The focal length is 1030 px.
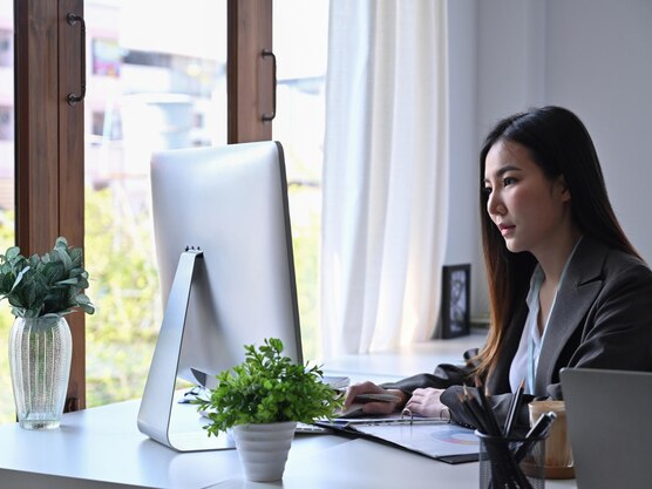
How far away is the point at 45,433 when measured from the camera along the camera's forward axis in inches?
75.7

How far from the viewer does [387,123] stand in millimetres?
3431

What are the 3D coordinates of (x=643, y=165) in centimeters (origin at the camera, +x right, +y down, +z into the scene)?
(120, -30, 392)

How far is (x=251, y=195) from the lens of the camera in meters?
1.72

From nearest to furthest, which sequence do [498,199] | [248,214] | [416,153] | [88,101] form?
[248,214] → [498,199] → [88,101] → [416,153]

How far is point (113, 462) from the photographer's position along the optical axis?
168 centimetres

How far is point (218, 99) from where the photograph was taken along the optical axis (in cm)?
304

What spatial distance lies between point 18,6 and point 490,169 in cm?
109

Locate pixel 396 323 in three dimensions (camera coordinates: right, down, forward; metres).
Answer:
(0.24, 0.27, 3.54)

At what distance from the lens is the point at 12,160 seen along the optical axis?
7.54 ft

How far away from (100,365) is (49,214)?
473mm

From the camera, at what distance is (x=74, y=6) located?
2.37 metres

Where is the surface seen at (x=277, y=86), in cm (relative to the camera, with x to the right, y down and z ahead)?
(-16, -51, 330)

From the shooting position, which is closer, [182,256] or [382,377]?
[182,256]

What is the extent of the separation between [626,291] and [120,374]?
1414 mm

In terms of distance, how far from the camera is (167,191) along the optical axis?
6.47ft

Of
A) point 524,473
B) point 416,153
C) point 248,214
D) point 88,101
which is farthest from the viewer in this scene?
point 416,153

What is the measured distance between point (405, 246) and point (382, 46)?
684mm

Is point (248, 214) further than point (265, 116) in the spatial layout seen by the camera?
No

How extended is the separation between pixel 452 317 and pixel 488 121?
809mm

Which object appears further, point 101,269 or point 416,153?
point 416,153

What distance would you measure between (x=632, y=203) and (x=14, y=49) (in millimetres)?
2493

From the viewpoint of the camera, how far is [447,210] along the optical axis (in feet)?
12.5
